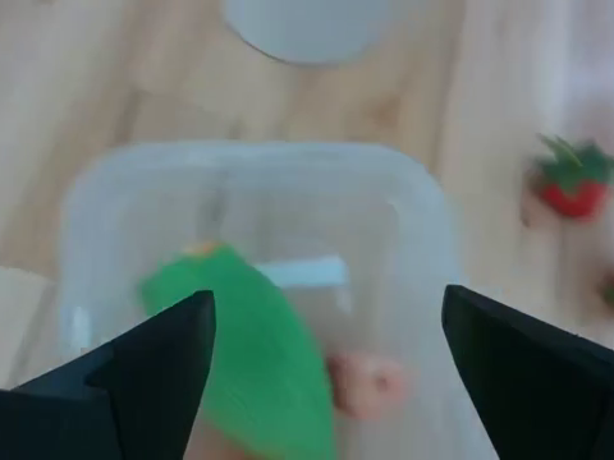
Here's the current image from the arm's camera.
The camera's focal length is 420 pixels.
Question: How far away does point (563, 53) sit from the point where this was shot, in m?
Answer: 0.25 metres.

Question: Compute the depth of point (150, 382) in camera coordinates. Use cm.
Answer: 7 centimetres.

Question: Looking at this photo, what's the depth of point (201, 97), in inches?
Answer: 7 inches.

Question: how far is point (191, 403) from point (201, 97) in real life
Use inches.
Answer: 6 inches.

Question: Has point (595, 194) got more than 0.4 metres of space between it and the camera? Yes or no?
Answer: No.

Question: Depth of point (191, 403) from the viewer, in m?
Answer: 0.09 metres.

